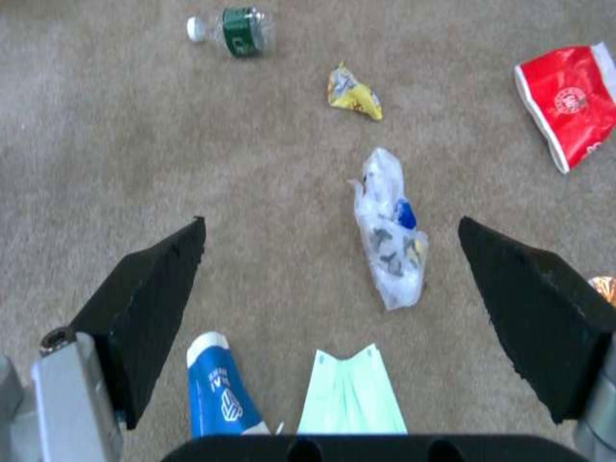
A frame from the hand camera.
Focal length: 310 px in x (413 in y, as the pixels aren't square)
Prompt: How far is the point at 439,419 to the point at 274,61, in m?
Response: ~0.478 meters

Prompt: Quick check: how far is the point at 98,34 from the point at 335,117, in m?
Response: ~0.479 meters

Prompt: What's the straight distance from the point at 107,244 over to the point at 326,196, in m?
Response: ~0.317 meters

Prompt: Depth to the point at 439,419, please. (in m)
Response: ~0.349 meters

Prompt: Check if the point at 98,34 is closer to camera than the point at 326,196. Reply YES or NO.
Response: NO

